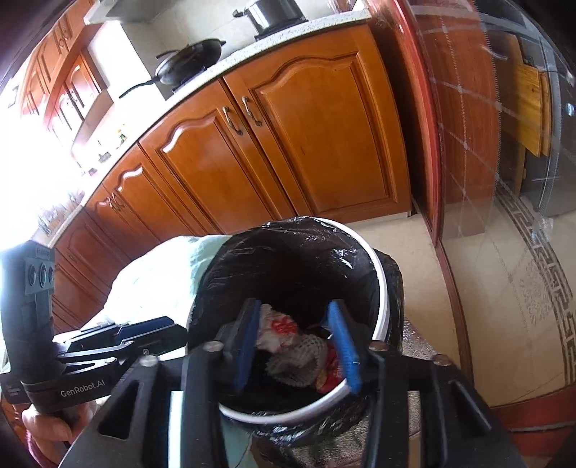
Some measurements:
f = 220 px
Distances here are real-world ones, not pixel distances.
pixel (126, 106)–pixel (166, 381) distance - 1.407 meters.
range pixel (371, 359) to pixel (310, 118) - 0.664 meters.
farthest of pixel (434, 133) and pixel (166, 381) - Pixel (434, 133).
